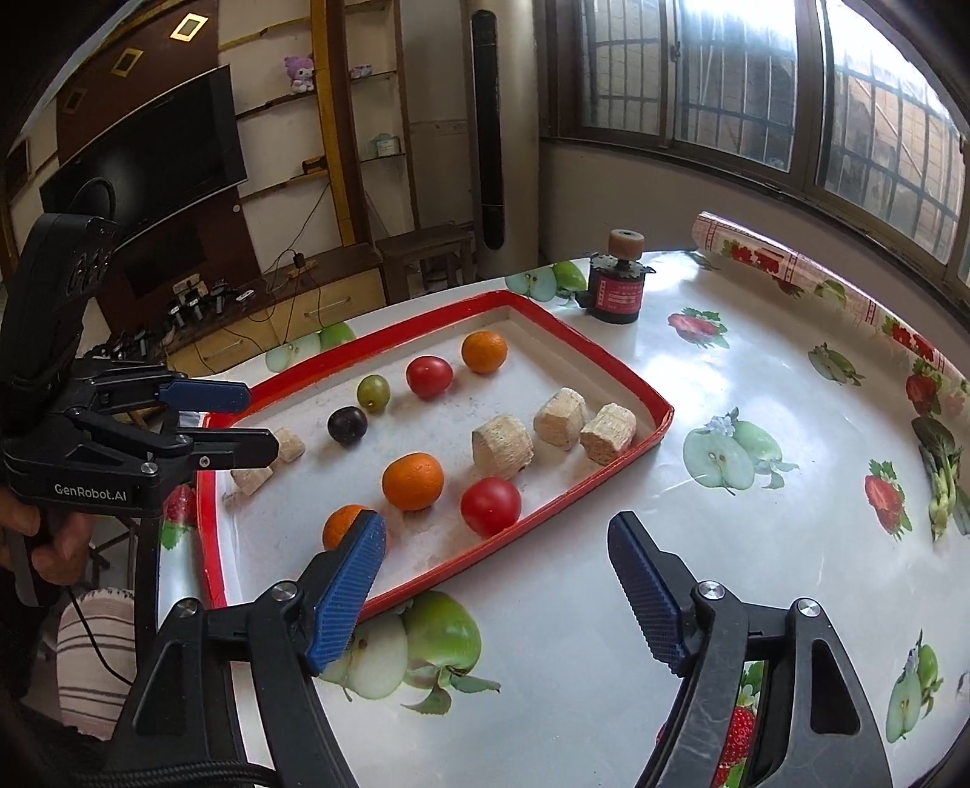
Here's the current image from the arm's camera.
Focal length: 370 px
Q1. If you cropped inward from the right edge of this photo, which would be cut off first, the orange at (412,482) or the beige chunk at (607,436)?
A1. The beige chunk.

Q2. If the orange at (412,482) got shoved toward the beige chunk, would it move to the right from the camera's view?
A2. Yes.

